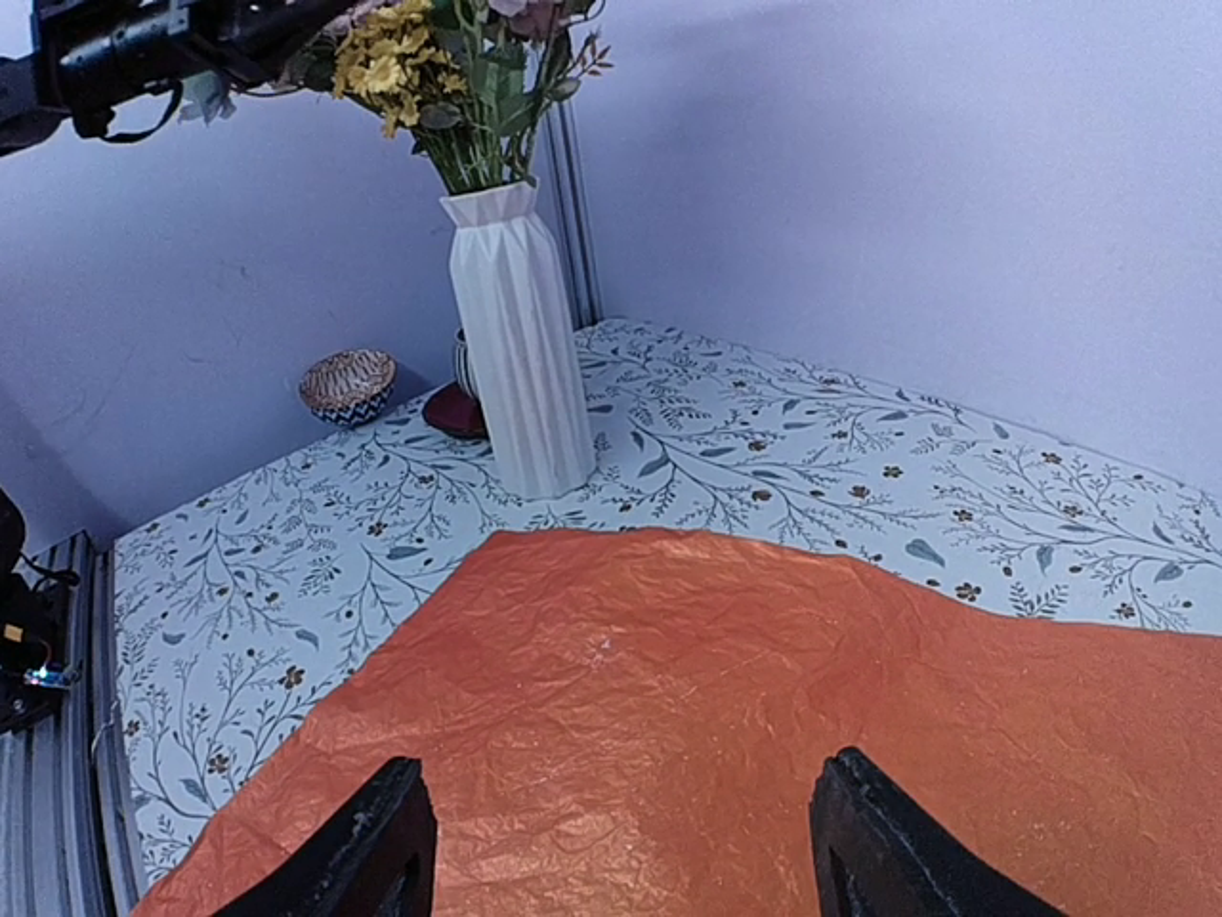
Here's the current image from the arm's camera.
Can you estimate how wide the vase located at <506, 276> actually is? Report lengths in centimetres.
7.7 cm
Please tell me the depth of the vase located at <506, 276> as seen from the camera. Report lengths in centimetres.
43.2 cm
